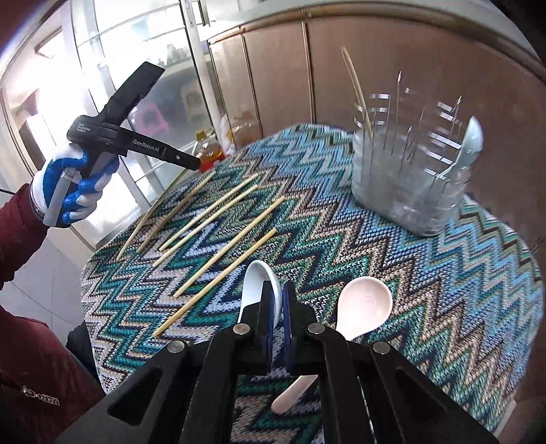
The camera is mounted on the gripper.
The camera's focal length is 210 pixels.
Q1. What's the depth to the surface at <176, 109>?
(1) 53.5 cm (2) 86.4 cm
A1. 2

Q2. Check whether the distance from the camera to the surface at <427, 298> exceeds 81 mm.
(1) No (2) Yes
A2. 2

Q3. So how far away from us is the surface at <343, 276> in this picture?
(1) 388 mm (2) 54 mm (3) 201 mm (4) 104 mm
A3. 3

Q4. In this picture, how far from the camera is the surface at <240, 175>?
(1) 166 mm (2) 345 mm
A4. 2

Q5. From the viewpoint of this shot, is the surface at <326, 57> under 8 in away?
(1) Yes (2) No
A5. 2

